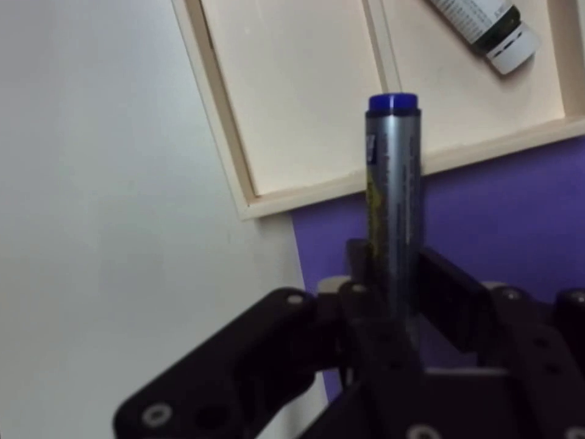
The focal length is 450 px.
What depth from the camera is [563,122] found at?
21.5cm

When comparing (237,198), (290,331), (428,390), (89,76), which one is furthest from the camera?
(89,76)

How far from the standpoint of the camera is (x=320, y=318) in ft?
0.394

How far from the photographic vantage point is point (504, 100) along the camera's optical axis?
0.225 meters

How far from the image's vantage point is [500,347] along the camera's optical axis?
0.316 feet

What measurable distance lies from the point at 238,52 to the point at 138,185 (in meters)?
0.092

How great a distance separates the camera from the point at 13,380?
285mm

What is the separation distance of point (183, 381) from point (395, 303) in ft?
0.268

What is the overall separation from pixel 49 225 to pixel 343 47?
0.191m

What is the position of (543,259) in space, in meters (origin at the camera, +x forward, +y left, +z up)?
(0.240, -0.138, -0.022)

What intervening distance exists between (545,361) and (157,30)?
232 millimetres

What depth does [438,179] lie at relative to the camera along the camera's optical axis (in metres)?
0.238

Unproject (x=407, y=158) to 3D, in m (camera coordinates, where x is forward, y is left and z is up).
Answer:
(0.144, -0.038, 0.020)

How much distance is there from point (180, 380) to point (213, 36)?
0.190m

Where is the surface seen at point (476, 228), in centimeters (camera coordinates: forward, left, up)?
(24.1, -10.1, -0.5)

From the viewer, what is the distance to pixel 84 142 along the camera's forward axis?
254mm

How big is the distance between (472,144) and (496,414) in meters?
0.175

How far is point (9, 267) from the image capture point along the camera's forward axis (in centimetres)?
27.1

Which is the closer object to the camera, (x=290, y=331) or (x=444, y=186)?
(x=290, y=331)

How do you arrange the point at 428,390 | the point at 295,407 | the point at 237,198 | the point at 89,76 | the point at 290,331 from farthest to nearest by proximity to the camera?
1. the point at 295,407
2. the point at 89,76
3. the point at 237,198
4. the point at 290,331
5. the point at 428,390

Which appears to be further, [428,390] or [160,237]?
[160,237]

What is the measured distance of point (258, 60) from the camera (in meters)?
0.233
